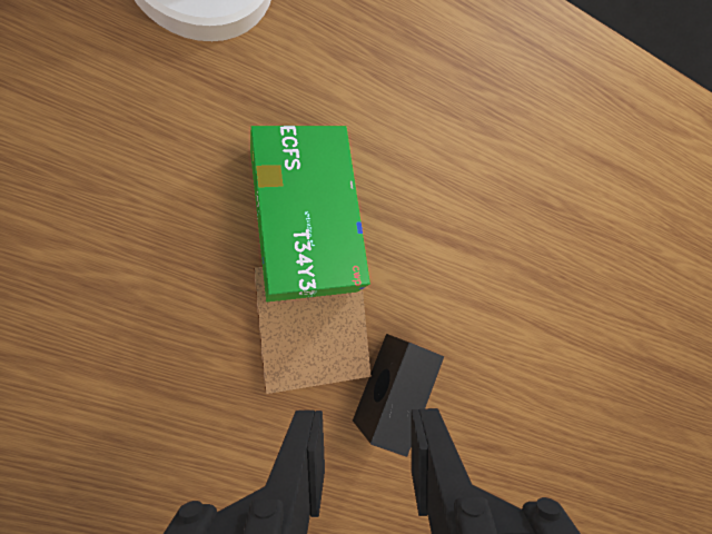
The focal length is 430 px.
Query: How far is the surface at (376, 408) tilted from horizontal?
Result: around 90 deg
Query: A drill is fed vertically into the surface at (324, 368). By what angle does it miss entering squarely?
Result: around 0 deg
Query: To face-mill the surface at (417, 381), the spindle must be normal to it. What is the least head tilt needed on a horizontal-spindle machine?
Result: around 90 deg
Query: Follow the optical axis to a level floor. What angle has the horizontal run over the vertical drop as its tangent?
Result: around 15 deg
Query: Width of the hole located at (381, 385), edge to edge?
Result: around 21 mm
